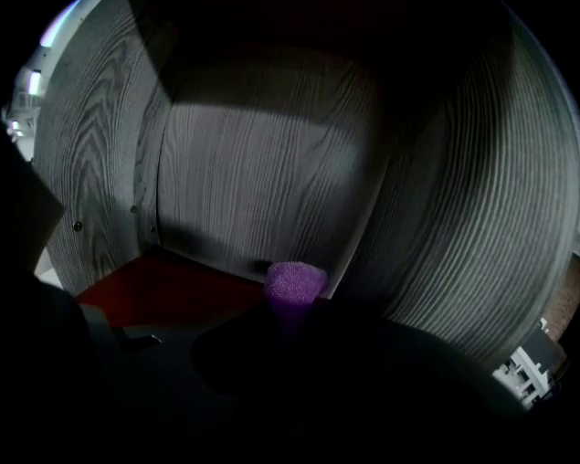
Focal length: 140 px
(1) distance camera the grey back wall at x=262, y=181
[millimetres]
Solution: Approx. 124 millimetres
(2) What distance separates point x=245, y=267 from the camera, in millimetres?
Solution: Approx. 157 millimetres
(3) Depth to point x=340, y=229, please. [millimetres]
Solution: Approx. 135 millimetres
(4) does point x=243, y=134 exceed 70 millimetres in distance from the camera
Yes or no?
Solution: Yes
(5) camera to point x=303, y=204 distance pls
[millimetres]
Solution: Approx. 129 millimetres
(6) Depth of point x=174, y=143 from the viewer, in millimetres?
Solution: Approx. 109 millimetres
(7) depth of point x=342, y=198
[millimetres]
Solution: Approx. 125 millimetres
